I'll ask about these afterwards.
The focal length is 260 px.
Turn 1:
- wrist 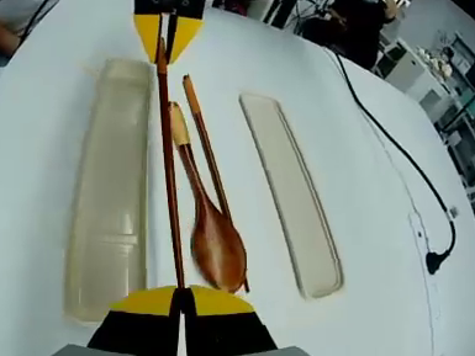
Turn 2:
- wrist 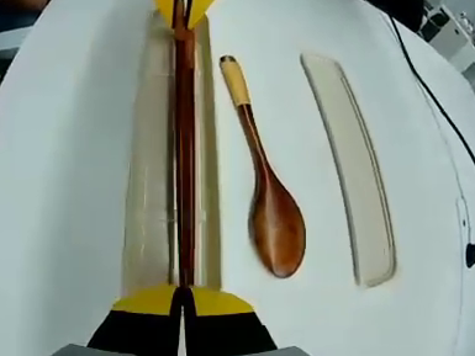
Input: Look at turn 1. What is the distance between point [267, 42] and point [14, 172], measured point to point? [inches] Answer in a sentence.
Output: The distance is about 17.6 inches.
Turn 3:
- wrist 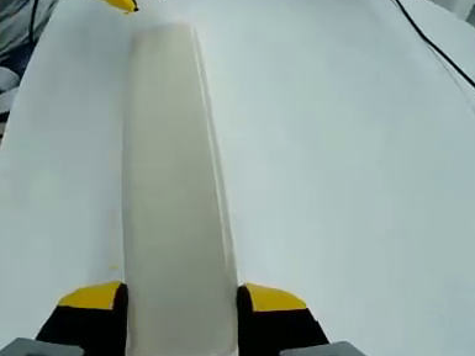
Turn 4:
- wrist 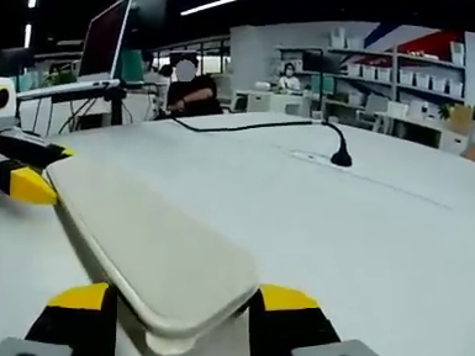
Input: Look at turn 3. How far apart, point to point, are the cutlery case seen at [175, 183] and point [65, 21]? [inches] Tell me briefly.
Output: About 11.2 inches, straight-line.
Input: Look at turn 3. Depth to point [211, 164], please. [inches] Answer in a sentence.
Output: The depth is 5.0 inches.
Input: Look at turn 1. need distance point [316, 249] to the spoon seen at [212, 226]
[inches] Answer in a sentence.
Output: My estimate is 4.3 inches.
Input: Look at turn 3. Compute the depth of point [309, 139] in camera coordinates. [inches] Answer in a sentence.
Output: That's 7.4 inches.
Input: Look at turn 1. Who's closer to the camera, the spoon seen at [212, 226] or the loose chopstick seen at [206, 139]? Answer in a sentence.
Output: The spoon is nearer the lens.
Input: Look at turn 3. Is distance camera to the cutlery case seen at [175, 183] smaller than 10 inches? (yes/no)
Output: yes
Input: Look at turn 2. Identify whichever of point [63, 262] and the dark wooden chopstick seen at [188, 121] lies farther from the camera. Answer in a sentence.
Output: The dark wooden chopstick seen at [188, 121], it's more distant.
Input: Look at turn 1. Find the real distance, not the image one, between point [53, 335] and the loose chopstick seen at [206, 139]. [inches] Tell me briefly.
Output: Somewhere around 8.1 inches.
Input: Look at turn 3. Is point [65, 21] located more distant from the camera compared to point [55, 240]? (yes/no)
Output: yes
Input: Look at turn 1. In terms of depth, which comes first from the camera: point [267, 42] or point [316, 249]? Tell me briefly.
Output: Going with point [316, 249].
